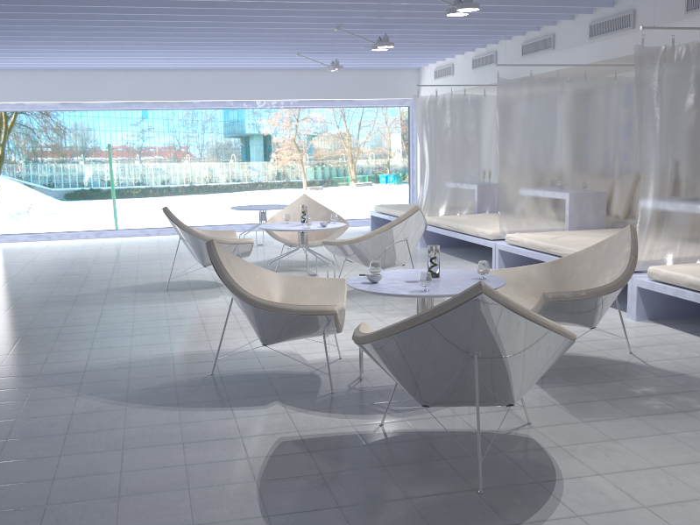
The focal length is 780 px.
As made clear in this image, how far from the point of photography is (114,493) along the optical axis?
2800 mm

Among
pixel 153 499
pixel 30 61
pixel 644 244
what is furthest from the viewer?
pixel 30 61

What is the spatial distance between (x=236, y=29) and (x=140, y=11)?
1.43 m

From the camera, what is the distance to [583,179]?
771 centimetres

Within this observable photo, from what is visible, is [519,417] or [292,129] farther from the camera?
[292,129]

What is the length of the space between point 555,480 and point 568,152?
17.4 feet

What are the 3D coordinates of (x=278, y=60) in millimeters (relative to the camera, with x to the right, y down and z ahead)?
(-1021, -2852, 11045)

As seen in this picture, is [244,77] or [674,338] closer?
[674,338]

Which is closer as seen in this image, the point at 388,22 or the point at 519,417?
the point at 519,417

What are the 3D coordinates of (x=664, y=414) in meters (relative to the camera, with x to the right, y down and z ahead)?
(1.43, 0.69, 3.57)

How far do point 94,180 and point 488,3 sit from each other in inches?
324

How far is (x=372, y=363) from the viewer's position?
14.7 feet

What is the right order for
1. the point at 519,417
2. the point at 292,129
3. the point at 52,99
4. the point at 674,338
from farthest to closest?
the point at 292,129 > the point at 52,99 > the point at 674,338 > the point at 519,417

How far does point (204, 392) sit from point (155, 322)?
185 centimetres

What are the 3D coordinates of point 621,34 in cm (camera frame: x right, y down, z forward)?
(246, -206, 719)

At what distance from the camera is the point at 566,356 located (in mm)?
4574

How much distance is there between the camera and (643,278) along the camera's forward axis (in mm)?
5424

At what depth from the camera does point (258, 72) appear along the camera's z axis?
38.4ft

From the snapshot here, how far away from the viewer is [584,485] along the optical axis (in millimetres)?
2829

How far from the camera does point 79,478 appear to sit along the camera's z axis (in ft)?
9.63

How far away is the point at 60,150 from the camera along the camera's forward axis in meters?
12.8

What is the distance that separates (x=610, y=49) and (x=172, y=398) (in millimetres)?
5494

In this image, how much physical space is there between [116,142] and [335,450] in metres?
10.9
